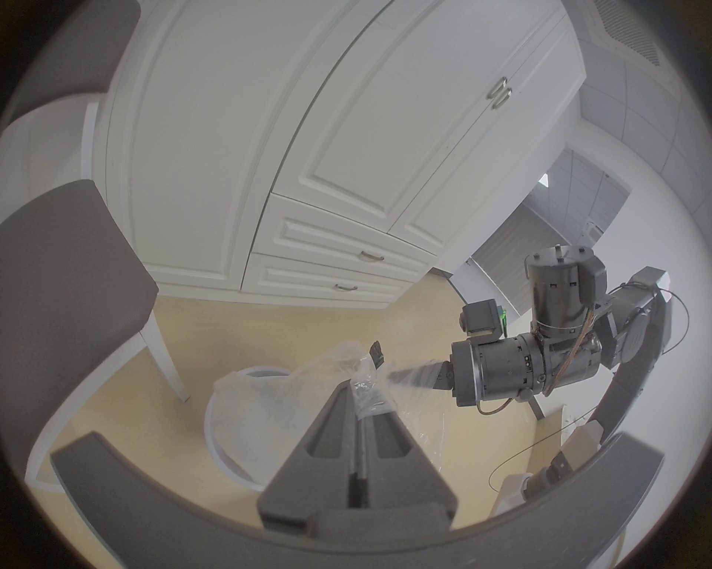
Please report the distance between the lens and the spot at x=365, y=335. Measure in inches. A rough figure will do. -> 36 inches
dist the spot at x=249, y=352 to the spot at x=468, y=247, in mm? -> 2368 millimeters
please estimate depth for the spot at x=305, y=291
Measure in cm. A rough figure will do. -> 73 centimeters
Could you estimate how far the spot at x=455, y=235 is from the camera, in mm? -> 810 millimeters
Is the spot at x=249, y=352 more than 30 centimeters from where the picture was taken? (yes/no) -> yes
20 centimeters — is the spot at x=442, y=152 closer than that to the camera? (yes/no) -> no
